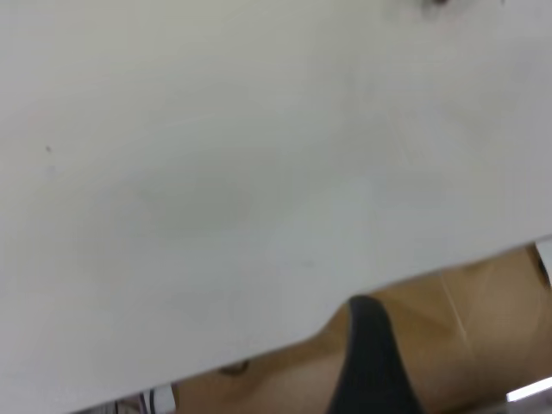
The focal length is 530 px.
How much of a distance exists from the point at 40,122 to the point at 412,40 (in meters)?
0.382

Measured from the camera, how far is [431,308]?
1.324 m

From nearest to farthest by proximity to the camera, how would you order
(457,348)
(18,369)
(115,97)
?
(18,369) < (115,97) < (457,348)

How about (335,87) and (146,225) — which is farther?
(335,87)

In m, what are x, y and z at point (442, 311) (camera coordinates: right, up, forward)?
(0.400, -0.245, 1.321)

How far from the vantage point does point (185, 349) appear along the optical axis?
0.457m

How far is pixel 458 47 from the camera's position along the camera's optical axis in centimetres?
55.0

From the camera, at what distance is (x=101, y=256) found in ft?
1.576

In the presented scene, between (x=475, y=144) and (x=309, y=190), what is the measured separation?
0.170m

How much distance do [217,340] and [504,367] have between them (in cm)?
102.7

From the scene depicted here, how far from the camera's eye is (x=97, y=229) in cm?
48.8

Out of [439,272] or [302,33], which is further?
[302,33]

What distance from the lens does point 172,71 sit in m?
0.537

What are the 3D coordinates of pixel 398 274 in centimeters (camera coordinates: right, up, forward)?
(10.6, -5.6, 47.9)

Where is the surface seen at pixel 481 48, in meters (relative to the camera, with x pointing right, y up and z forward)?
(0.206, 0.170, 0.550)

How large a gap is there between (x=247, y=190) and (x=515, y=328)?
3.383 ft

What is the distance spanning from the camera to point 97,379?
449mm

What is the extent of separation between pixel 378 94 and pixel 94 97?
0.283 m

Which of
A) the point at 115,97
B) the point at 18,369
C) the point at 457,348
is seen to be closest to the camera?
the point at 18,369

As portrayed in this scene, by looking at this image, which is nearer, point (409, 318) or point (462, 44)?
point (462, 44)

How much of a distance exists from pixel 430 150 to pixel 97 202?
321mm

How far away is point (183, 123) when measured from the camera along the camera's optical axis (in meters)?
0.521

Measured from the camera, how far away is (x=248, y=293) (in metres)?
0.472
